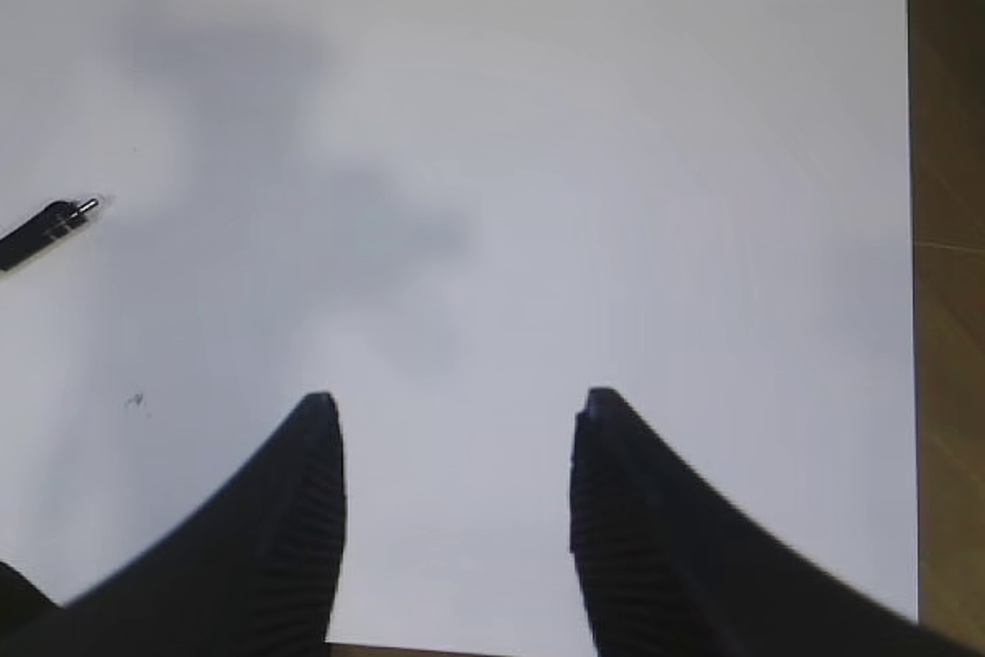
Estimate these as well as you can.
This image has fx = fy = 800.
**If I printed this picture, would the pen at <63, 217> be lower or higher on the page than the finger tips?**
In the picture, the pen at <63, 217> appears higher than the finger tips.

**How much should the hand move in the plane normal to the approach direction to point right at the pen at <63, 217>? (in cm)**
The in-plane displacement from the gripper axis to the pen at <63, 217> amounts to 18.0 centimeters left and 7.3 centimeters down.

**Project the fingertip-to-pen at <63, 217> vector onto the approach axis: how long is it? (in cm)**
That'd be 25.9 centimeters.

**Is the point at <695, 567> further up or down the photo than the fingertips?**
The point at <695, 567> is further down in the photo.

